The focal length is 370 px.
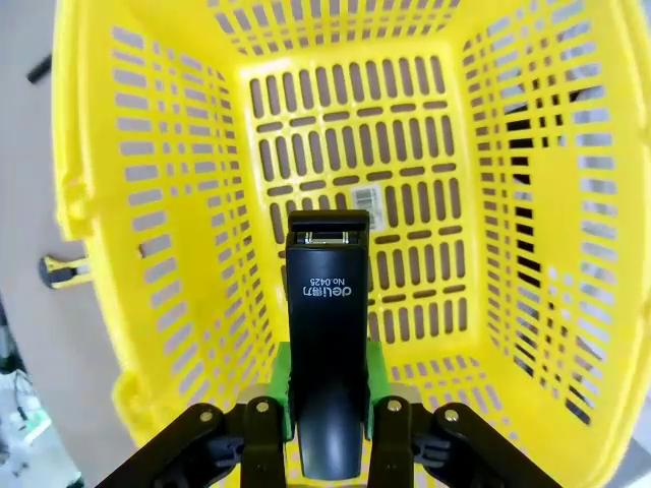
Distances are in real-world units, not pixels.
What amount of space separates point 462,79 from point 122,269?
27.8 centimetres

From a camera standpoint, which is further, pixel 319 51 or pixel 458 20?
pixel 319 51

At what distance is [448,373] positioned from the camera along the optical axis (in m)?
0.294

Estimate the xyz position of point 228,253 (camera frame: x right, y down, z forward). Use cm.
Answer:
(-6.6, 0.0, 24.4)

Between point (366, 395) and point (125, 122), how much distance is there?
0.152 metres

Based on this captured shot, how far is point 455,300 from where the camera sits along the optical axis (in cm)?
31.8

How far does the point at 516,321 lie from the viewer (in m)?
0.257

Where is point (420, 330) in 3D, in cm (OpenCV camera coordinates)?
(8.6, 7.0, 32.4)

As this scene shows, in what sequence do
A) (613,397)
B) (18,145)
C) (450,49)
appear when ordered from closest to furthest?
1. (613,397)
2. (450,49)
3. (18,145)

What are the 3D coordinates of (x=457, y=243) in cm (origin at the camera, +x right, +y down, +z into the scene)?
(11.4, -0.9, 30.7)

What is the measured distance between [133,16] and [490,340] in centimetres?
35.4

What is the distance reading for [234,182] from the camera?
0.883ft

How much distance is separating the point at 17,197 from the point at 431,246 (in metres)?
0.442

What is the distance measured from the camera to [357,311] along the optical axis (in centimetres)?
11.2

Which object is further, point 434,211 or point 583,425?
point 434,211

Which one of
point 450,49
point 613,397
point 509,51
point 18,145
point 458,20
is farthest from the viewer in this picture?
point 18,145

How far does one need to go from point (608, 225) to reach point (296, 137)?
0.767ft

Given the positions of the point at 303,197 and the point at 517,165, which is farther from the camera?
the point at 303,197

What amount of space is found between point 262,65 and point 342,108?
0.075 metres

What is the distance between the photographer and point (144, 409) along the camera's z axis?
0.140 metres

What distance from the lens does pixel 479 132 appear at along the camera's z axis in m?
0.268

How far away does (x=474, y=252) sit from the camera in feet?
1.006

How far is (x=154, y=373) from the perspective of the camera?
0.485 ft
